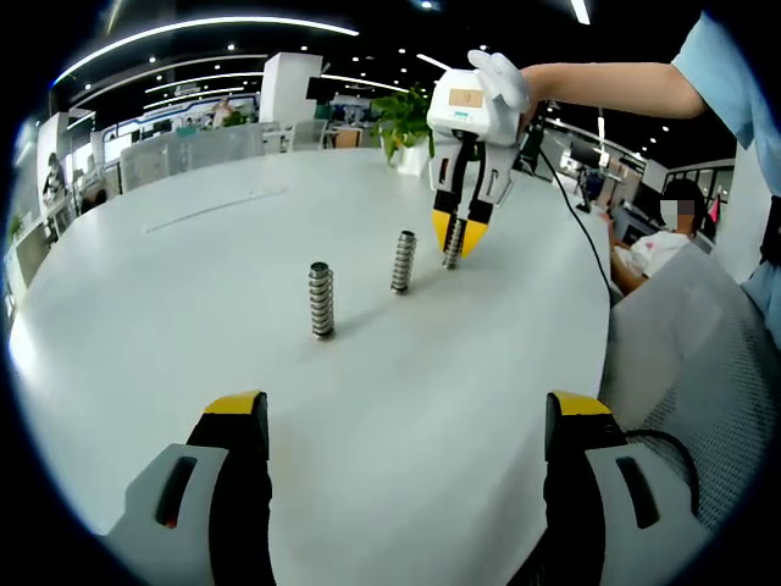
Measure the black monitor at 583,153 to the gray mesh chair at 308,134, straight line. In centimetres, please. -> roughly 465.0 cm
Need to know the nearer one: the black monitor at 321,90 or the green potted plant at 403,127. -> the green potted plant
